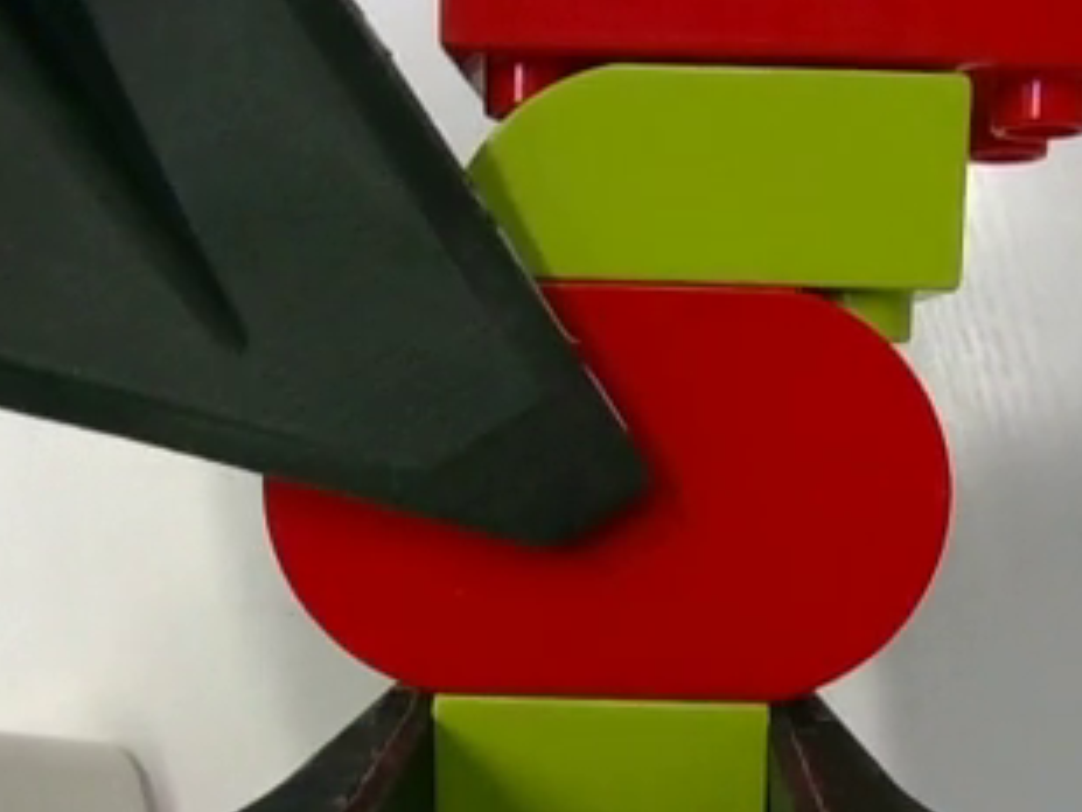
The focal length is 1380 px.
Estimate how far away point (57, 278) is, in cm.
11.2
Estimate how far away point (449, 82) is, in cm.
34.7
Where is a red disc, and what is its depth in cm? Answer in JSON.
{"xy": [775, 554], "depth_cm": 12.6}
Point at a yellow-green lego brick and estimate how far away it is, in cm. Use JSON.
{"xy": [635, 176], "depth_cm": 12.1}
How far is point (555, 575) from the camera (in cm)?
12.7
